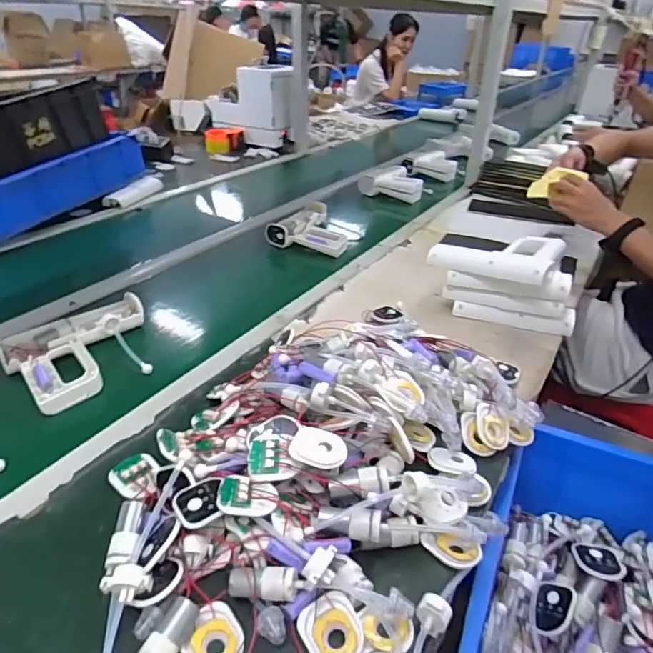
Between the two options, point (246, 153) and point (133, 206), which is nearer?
point (133, 206)

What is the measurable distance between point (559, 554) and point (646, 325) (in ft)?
2.23

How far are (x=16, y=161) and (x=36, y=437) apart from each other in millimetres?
763

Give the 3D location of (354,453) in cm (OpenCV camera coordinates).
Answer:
(3.3, 14.9, 58.3)

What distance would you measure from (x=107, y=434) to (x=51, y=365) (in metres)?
0.17

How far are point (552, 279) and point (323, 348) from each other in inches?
17.09

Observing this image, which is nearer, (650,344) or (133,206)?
(650,344)

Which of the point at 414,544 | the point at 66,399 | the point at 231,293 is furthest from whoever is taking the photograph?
the point at 231,293

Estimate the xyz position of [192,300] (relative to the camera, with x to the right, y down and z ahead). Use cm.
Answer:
(-32.8, -6.4, 121.4)

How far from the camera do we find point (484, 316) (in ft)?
2.91

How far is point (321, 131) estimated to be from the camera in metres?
2.15

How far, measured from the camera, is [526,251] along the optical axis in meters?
0.90

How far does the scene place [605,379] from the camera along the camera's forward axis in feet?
3.65

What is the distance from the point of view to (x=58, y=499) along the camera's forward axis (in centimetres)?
52.9

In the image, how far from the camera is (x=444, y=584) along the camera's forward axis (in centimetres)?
48.0

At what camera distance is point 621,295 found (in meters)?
1.15

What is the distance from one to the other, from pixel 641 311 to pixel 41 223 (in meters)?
1.40

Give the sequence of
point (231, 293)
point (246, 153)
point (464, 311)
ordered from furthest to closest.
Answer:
point (246, 153) → point (231, 293) → point (464, 311)

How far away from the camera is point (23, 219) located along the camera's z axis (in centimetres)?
114.3

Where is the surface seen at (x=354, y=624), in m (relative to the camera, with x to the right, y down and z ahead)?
(0.024, 0.257, 0.427)

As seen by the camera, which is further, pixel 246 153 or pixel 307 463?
pixel 246 153

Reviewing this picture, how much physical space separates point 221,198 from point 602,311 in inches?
71.10

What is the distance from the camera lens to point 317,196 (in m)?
1.52
